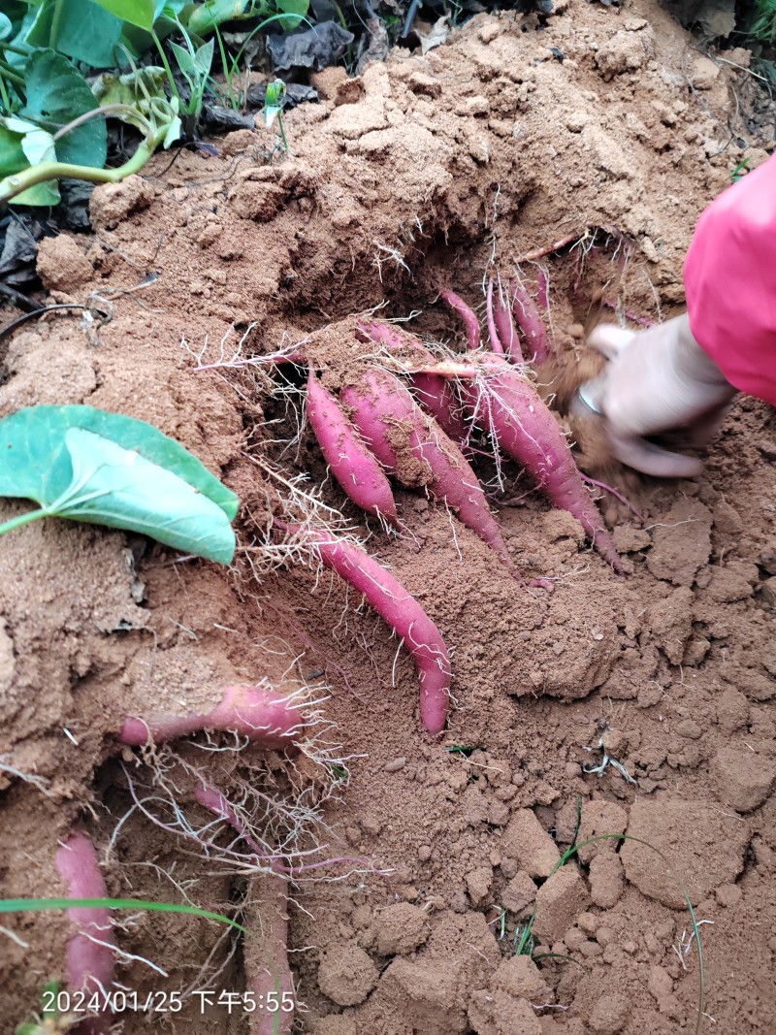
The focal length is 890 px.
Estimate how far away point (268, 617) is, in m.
0.539
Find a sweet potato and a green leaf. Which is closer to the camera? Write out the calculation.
Sweet potato: pixel (537, 444), depth ≈ 60.8 cm
Green leaf: pixel (140, 498), depth ≈ 44.6 cm
Comparison: 44.6 < 60.8
Closer: green leaf
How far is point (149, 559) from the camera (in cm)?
48.1
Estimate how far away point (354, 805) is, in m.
0.542
